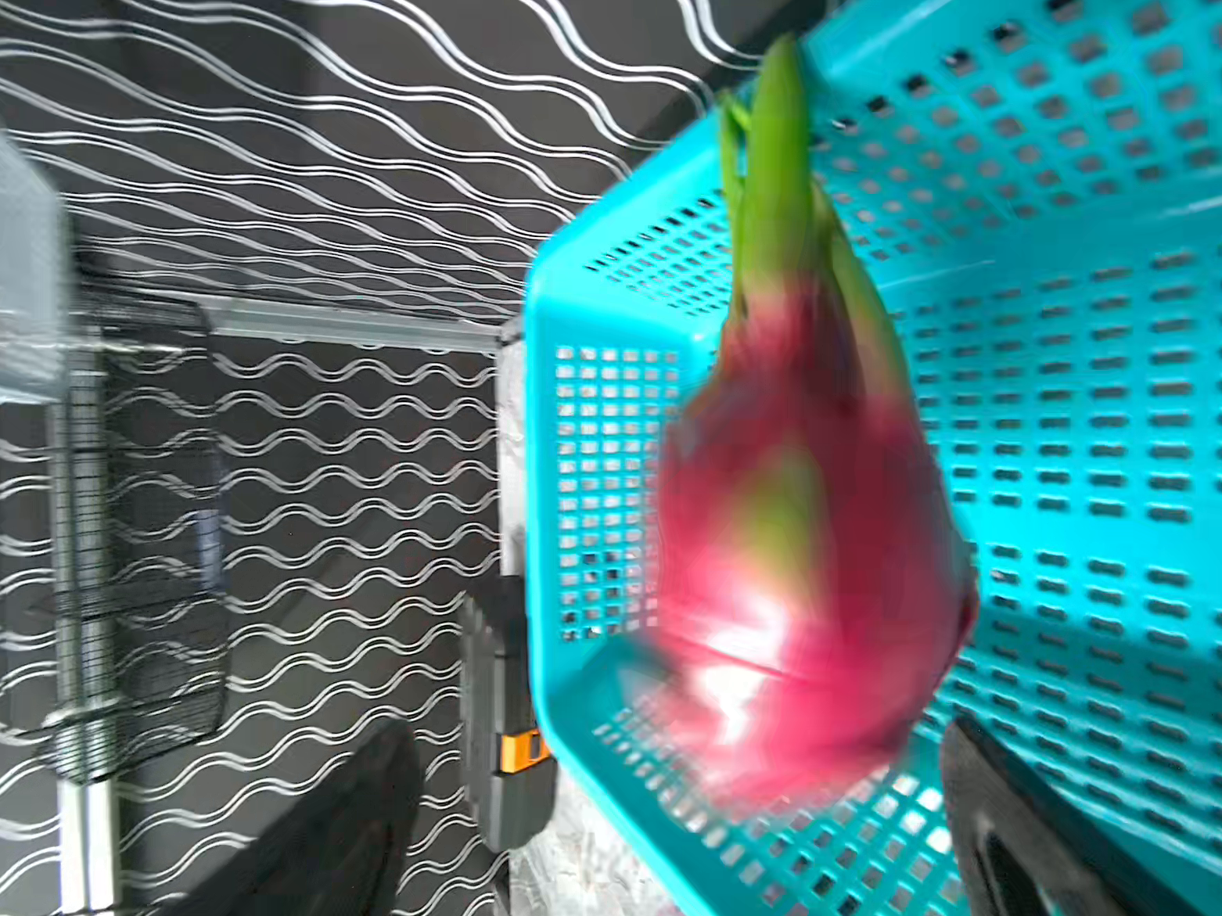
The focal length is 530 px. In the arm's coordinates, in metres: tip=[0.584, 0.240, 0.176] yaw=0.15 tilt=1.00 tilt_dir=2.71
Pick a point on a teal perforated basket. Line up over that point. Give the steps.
Teal perforated basket: pixel (1142, 191)
Where the gripper would land: (1031, 612)
Offset right in the picture ~ 0.034 m
Offset up in the picture ~ 0.128 m
Picture right, in the arm's axes = (cos(yaw), sin(yaw)) = (cos(0.15), sin(0.15)) = (0.989, 0.149)
Picture up, in the arm's axes = (-sin(yaw), cos(yaw)) = (-0.149, 0.989)
Move = offset right * picture right + offset up * picture up = 0.034 * (0.989, 0.149) + 0.128 * (-0.149, 0.989) = (0.015, 0.132) m
New position = tip + move = (0.584, 0.240) + (0.015, 0.132) = (0.599, 0.372) m
Distance to move = sqrt(0.015**2 + 0.132**2) = 0.133 m
Already lined up (within 0.02 m)? 0.133 >= 0.02, so no
